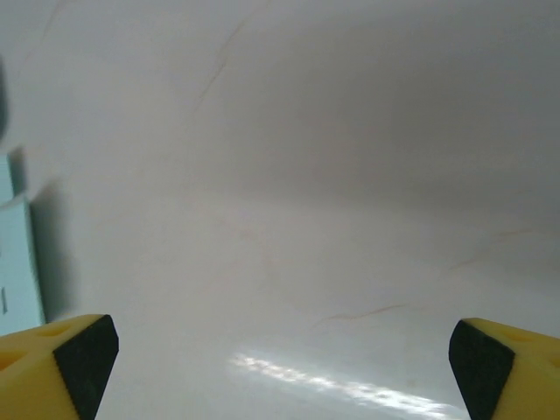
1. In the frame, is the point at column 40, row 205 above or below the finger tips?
above
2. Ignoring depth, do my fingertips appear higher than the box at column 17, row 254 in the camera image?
no
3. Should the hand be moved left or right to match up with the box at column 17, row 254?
left
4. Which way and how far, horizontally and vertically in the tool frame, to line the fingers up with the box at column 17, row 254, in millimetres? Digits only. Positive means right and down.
[-205, 77]
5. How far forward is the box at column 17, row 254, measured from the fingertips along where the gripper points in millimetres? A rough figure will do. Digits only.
150
